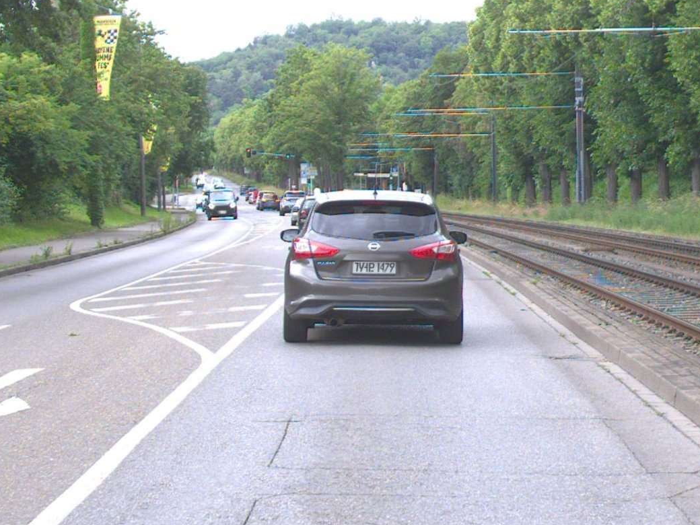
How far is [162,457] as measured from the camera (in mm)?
13055

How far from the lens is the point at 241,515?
35.8 feet

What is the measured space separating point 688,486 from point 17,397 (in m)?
6.50

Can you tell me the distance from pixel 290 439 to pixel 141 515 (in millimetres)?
3225

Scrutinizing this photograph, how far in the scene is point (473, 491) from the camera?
1176cm

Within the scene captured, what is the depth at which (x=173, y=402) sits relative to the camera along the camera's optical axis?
16.4 metres

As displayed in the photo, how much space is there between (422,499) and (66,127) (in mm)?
68310

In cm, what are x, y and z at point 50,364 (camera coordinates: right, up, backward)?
(-260, -88, -2019)

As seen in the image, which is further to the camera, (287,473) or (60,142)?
(60,142)

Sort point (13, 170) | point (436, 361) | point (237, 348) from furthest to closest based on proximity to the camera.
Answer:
point (13, 170), point (237, 348), point (436, 361)

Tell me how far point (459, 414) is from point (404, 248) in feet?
20.2

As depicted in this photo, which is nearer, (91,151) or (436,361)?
(436,361)

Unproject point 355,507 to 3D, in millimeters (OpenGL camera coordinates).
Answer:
(27, -1161, -11039)

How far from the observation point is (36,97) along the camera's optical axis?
258 feet

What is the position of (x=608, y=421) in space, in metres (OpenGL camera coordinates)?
(1.73, -1.05, -15.36)

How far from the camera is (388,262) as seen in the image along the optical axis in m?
21.6

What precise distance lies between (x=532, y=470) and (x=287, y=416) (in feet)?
10.5

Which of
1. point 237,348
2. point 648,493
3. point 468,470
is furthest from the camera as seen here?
point 237,348

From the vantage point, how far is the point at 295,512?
10842 millimetres

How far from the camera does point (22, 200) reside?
2856 inches

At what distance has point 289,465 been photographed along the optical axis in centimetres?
1278

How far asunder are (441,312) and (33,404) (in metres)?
6.22

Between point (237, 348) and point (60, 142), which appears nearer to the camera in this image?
point (237, 348)
